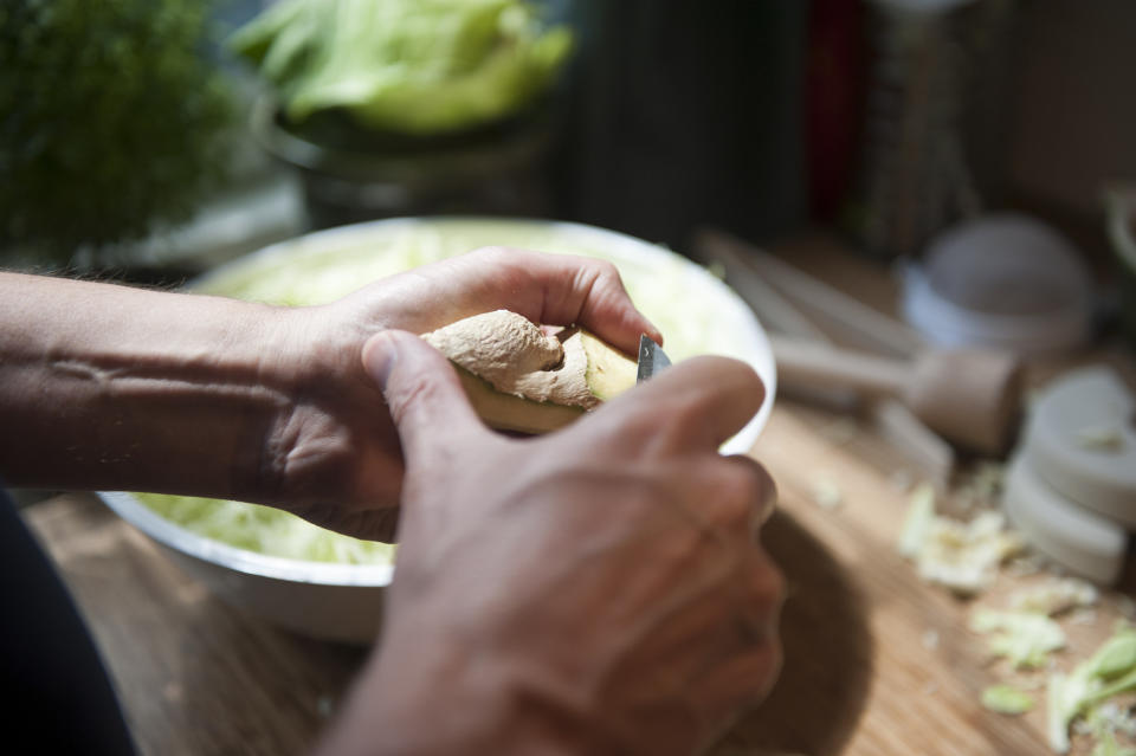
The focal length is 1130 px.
less depth (the spot at pixel (753, 86) vs the wooden utensil near (920, 385))	The wooden utensil near (920, 385)
sensor-to-spot at pixel (329, 201) distance	0.70 meters
the spot at pixel (989, 117) depth from viewpoint	0.79 meters
the spot at pixel (569, 183) z-depth	0.80 meters
line length the spot at pixel (329, 201) to the wooden utensil near (920, 385)	0.36 meters
